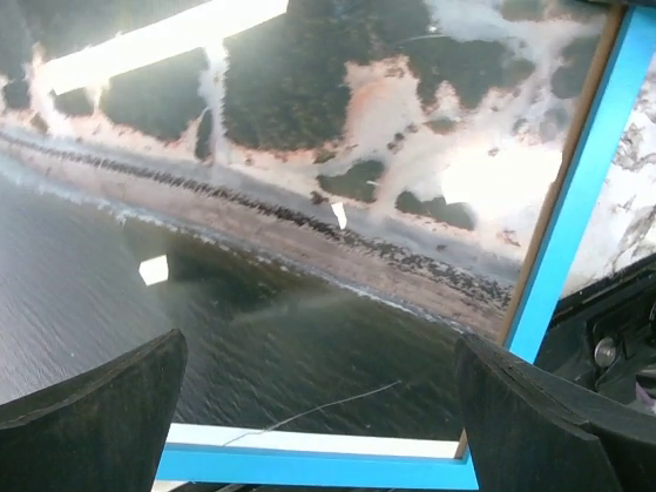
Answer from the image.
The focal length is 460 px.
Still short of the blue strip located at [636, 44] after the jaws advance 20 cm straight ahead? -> No
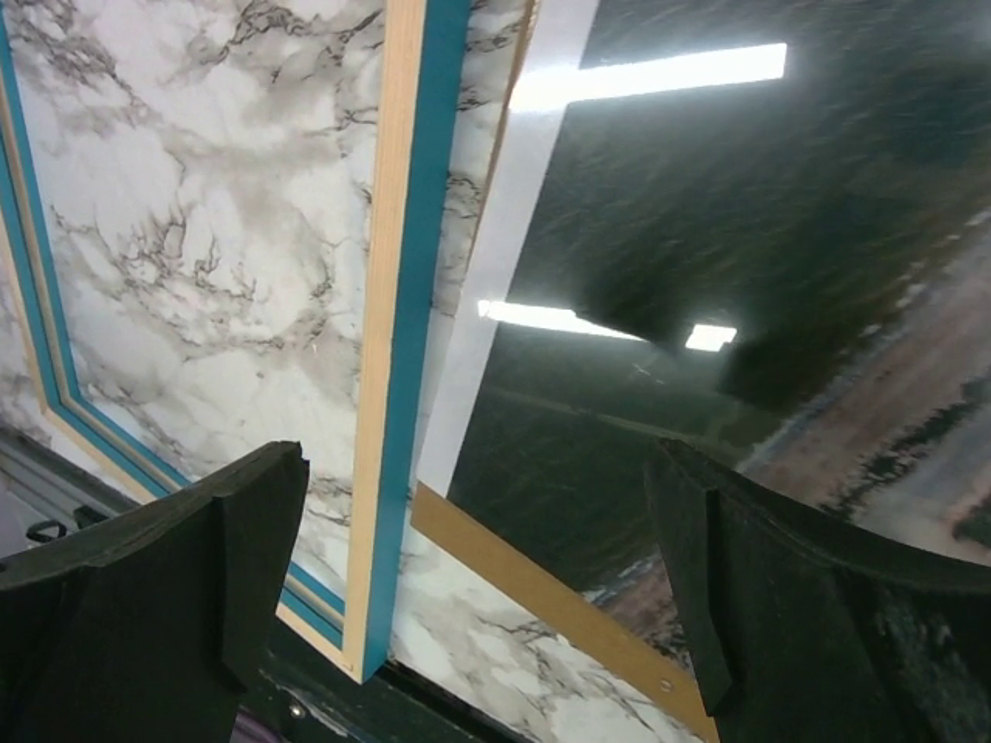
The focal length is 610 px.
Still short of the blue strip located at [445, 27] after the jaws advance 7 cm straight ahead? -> Yes
